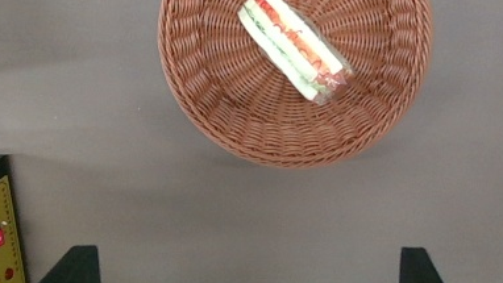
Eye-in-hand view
Query: Does the basket located at (210, 84) need a smaller clear spot on the shelf than the sandwich before the robot sets it down?
Result: no
Query: Which would take more copies to span the length of a table: the basket located at (210, 84) or the sandwich?
Result: the sandwich
